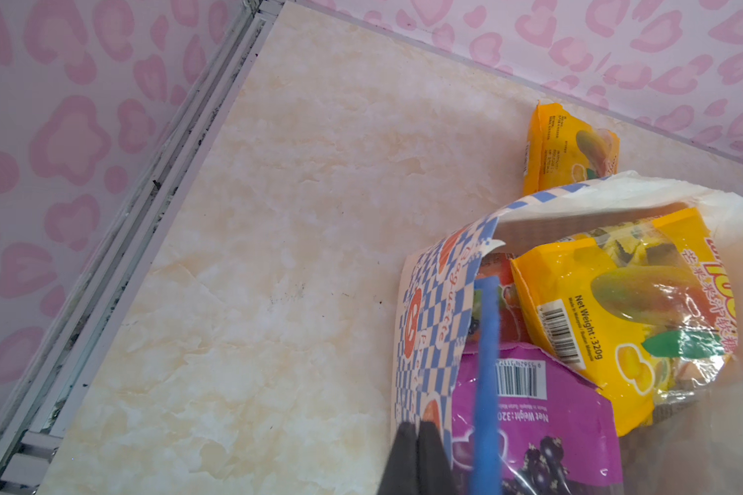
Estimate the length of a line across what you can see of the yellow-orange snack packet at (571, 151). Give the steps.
Real size ≈ 13.9 cm
Opposite edges: (527, 148), (618, 156)
Size in the image = √((618 - 527)² + (156 - 148)²) = 91 px
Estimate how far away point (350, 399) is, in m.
0.37
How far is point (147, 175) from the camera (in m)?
0.45
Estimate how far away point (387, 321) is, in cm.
40.9
